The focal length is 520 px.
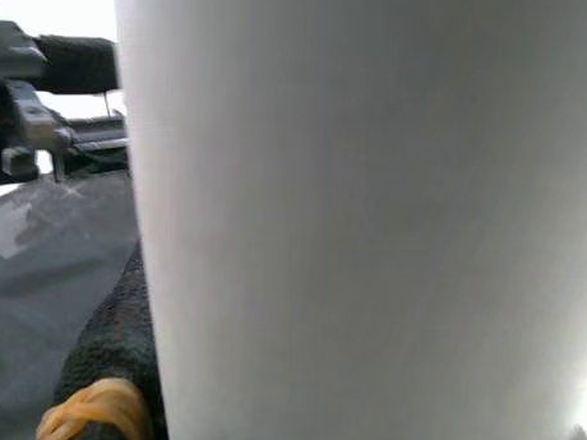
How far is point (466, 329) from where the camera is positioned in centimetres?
5.1

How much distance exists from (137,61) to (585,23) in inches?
1.52

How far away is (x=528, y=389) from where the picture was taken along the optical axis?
5.8cm

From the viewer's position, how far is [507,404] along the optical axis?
58 mm

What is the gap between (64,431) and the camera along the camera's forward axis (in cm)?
5.9

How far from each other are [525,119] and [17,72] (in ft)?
0.556

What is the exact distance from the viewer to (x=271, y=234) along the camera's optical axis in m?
0.048

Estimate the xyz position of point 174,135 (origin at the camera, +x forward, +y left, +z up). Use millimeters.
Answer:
(49, 11, 8)

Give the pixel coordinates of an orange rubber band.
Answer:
(97, 410)

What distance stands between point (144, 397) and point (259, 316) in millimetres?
22

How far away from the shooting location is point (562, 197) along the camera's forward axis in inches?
1.79

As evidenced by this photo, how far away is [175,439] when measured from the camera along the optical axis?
63mm

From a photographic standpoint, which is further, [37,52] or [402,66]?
[37,52]

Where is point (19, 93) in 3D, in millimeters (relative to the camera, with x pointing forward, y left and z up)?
(157, 87, 40)

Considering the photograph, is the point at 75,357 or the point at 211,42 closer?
the point at 211,42

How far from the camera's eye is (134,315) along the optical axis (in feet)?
0.227

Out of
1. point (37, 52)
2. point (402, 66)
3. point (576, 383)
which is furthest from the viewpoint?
point (37, 52)
